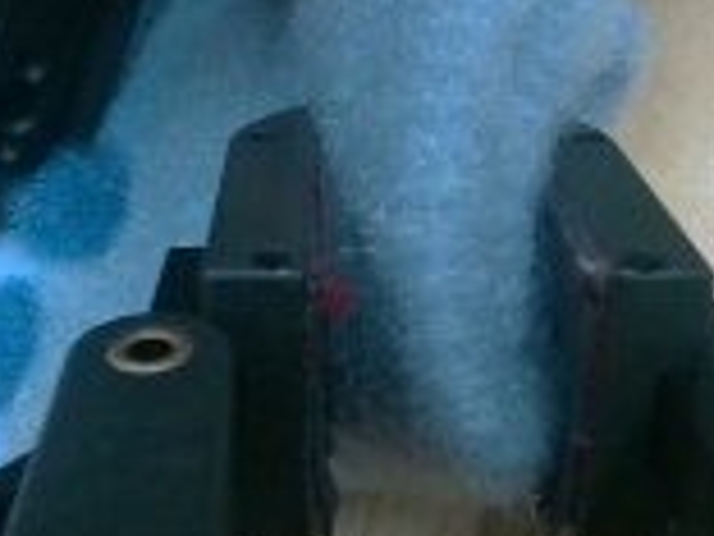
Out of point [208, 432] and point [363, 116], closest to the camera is point [208, 432].
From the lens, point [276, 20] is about 100 millimetres away.
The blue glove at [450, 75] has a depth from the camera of 85 millimetres.
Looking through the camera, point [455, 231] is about 83 millimetres away.
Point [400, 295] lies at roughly 83 millimetres from the camera.
